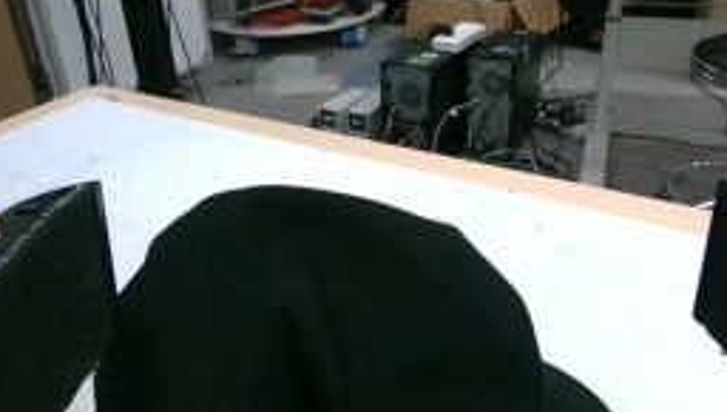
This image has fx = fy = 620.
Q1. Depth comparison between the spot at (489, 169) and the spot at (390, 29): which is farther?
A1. the spot at (390, 29)

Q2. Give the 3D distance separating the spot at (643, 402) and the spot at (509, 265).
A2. 13.4 cm

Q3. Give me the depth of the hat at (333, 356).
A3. 18.3 cm

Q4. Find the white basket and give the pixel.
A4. I can't find the white basket in this picture.

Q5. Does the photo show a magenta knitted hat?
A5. no

